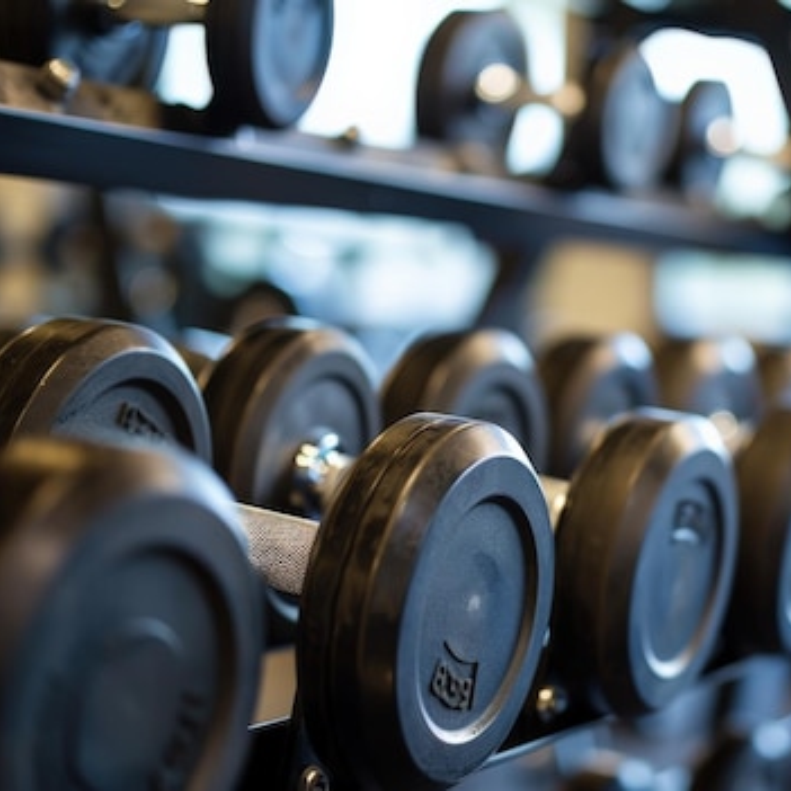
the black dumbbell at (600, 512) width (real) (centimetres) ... 13.2
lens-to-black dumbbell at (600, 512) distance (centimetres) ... 91.2
